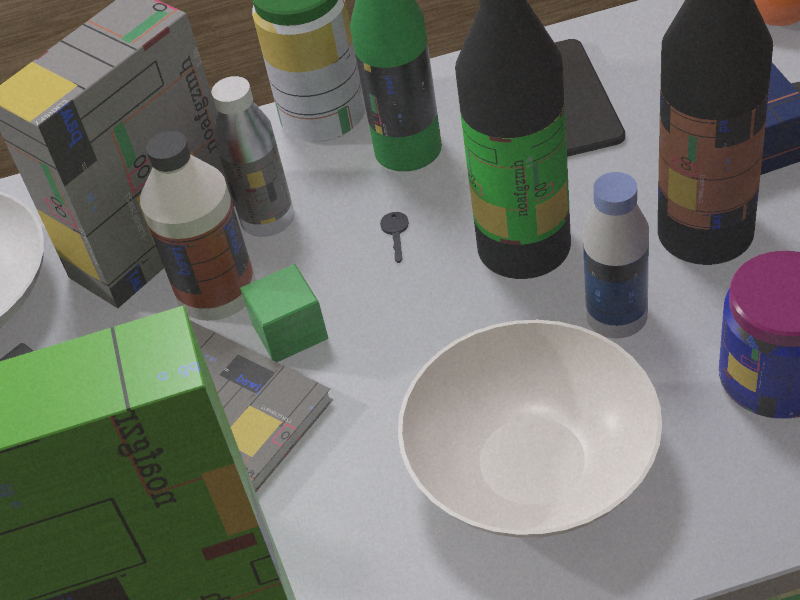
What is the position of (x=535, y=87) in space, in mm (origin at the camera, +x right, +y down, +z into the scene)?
(93, -146, 923)

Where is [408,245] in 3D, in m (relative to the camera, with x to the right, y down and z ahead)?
(0.007, -0.045, 1.102)

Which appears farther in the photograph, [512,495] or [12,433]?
[512,495]

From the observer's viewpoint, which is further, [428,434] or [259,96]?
[259,96]

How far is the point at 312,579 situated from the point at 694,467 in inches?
10.78

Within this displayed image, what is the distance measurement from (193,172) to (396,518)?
0.294 meters

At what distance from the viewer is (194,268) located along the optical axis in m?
1.029

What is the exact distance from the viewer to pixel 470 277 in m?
1.070

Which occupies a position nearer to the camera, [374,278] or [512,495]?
[512,495]

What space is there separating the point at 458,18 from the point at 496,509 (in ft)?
2.347

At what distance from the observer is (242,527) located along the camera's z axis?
71.5 cm

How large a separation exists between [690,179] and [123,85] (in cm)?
42.5

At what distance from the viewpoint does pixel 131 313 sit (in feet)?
3.583

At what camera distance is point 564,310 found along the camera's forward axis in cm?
103.5

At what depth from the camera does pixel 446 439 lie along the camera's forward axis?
95.2cm

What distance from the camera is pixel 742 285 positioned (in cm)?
90.5

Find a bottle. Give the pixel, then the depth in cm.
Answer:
[251, 160], 106.6 cm

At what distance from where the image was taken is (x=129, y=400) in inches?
24.64
